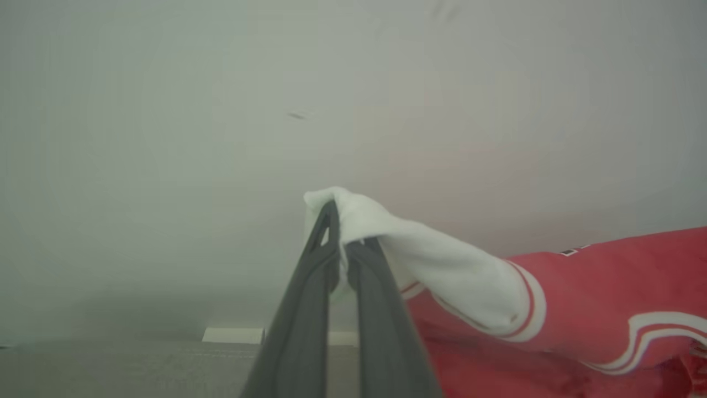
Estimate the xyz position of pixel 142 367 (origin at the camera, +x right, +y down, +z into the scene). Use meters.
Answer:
(-0.169, 0.144, 0.210)

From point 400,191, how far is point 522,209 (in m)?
0.139

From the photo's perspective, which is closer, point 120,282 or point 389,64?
point 389,64

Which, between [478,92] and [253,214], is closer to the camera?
[478,92]

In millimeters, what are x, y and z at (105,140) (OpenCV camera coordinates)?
(-249, -52, 267)

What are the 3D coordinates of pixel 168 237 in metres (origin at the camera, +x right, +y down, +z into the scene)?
(-0.224, 0.058, 0.329)

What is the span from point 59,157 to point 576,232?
0.591 meters

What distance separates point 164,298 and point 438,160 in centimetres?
40.1

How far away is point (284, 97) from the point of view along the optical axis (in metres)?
0.242

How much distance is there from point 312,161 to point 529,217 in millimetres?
249

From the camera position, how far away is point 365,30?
21.4 centimetres

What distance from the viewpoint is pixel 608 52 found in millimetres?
216

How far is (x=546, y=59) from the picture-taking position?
22.1cm

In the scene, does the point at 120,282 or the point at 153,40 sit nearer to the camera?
the point at 153,40

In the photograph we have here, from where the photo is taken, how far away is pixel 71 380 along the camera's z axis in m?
0.192

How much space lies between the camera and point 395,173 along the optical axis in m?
0.277

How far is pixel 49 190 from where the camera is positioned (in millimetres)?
301

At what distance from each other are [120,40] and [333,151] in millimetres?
205

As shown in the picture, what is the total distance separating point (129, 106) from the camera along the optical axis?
0.249m

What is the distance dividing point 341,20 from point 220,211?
233 mm

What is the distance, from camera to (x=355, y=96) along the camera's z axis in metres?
0.240
